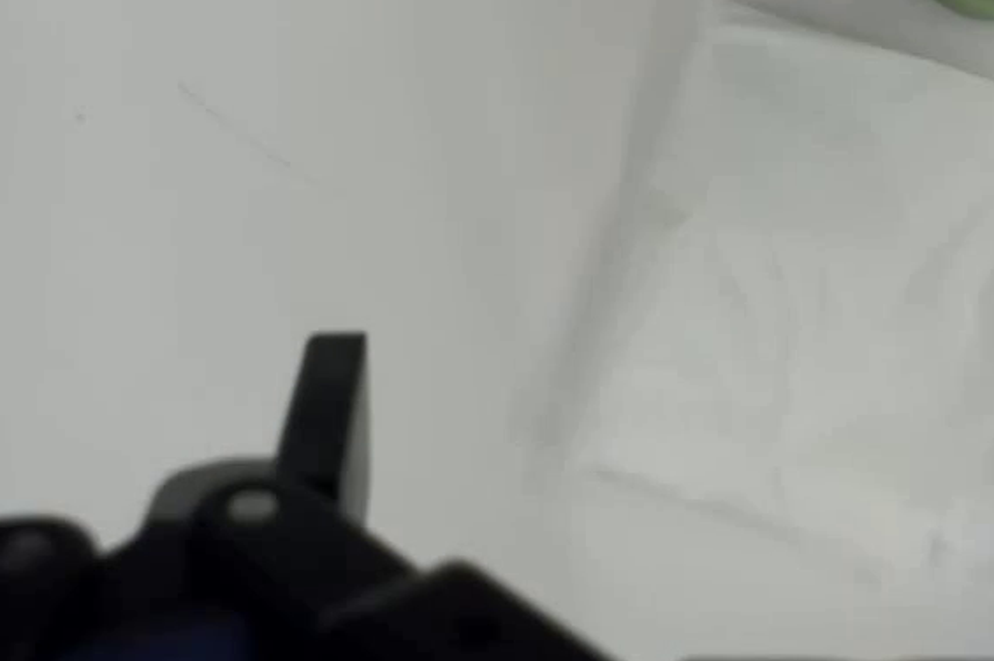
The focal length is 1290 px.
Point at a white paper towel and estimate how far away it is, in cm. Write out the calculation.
Pixel: (892, 220)
Opposite edges: (795, 531), (940, 68)
Size in pixels = √((940 - 795)² + (531 - 68)²) = 485 px
Real size ≈ 11.3 cm
Depth = focal length × real size / size in pixels = 1290 × 11.3 / 485 = 30.1 cm
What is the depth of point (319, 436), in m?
0.129
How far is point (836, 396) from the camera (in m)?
0.301
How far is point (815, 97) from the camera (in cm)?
29.9
